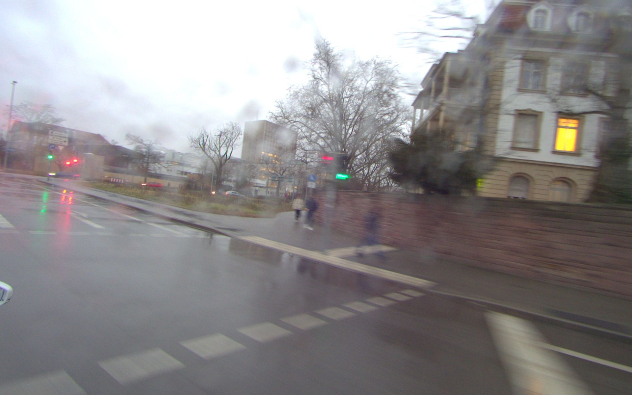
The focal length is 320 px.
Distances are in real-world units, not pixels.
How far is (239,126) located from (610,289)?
147 ft

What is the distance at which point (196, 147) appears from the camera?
47.3m

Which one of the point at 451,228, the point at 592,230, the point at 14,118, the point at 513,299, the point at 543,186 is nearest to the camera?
the point at 513,299

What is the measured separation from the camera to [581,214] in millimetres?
9247

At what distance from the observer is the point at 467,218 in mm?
11587

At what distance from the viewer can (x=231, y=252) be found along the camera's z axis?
877 centimetres

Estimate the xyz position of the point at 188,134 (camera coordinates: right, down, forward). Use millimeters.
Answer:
(-18561, -9942, 46882)

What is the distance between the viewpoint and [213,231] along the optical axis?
12.7 m

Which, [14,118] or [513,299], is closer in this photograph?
[513,299]

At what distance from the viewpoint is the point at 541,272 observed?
9812 millimetres

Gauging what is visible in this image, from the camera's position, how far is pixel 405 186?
13118 millimetres

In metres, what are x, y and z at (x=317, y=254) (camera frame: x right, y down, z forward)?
(0.01, 1.47, 10.28)

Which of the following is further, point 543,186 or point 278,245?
point 543,186

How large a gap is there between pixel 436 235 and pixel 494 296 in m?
5.42

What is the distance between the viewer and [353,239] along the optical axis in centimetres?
1520

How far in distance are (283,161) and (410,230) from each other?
2944cm

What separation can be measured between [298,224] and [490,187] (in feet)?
51.9

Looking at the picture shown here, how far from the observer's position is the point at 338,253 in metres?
10.9

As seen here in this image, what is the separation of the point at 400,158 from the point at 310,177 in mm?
14554

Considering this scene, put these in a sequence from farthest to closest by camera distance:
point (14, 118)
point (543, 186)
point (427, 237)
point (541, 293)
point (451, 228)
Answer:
point (14, 118), point (543, 186), point (427, 237), point (451, 228), point (541, 293)

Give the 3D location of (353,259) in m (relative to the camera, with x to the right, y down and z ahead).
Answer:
(1.12, 1.60, 10.08)

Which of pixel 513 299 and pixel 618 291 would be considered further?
pixel 618 291

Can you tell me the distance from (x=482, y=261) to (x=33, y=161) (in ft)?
139
